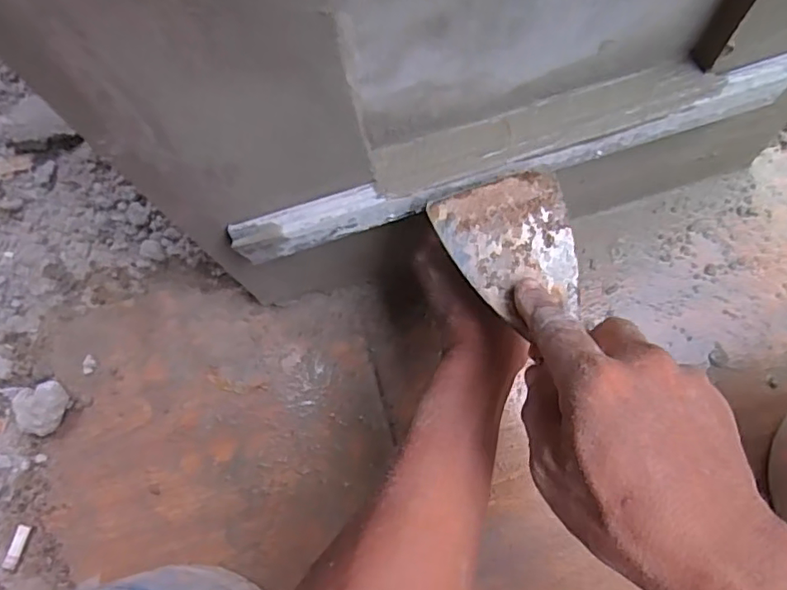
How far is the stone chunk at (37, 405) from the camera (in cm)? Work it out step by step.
Edges: (14, 417), (70, 399)
Real size ≈ 4.4 cm
Size in pixels = sqrt((70 - 14)^2 + (417 - 399)^2) = 59 px
Focal length ≈ 570 px
Distance = focal length * real size / size in pixels = 570 * 4.4 / 59 = 42.5 cm
